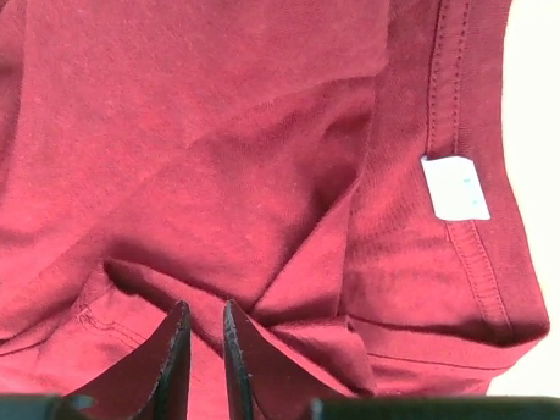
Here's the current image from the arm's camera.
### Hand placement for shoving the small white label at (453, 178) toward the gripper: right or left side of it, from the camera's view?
right

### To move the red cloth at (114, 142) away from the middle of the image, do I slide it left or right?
left

